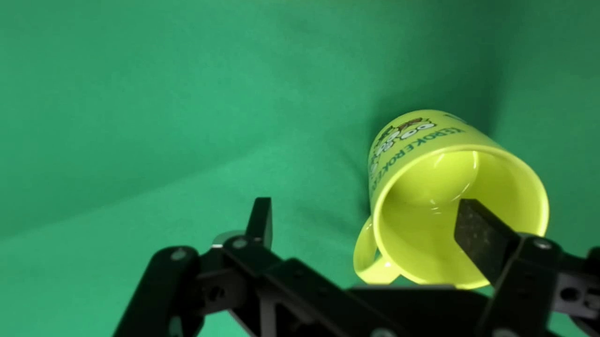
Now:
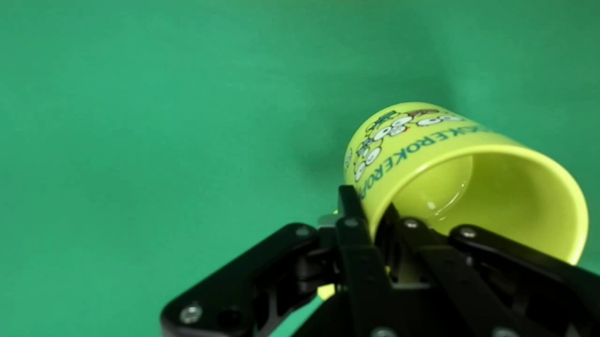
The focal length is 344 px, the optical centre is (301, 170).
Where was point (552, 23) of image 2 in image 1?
[493, 41]
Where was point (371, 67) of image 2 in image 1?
[319, 19]
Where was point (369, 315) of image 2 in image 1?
on the gripper
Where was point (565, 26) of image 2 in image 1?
[502, 49]
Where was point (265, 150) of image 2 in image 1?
[194, 64]
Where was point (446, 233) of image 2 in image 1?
moved
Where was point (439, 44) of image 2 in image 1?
[389, 22]
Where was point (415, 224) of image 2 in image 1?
on the gripper
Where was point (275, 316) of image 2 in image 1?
on the gripper
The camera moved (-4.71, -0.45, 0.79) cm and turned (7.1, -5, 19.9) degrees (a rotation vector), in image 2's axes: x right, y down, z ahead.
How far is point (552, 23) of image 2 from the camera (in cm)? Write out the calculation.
In image 1: (493, 41)
Lens distortion: small
With the camera's turn undone = (493, 41) rotated by (-7.1, 5, -19.9) degrees = (474, 21)
Disparity in x = 474 − 552 = -78 px
Pixels from centre = 474 − 301 = 173 px
Depth = (focal length × move right − pixels from centre × move ahead) / disparity = (344 × (-4.71) − 173 × 0.79) / (-78) = (-1620.24 − 136.67) / (-78) = -1756.91 / (-78) = 22.5 cm
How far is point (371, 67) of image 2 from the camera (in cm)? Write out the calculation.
In image 1: (319, 19)
Lens distortion: small
With the camera's turn undone = (319, 19) rotated by (-7.1, 5, -19.9) degrees = (304, 64)
Disparity in x = 304 − 371 = -67 px
Pixels from centre = 304 − 301 = 3 px
Depth = (focal length × move right − pixels from centre × move ahead) / disparity = (344 × (-4.71) − 3 × 0.79) / (-67) = (-1620.24 − 2.37) / (-67) = -1622.61 / (-67) = 24.2 cm
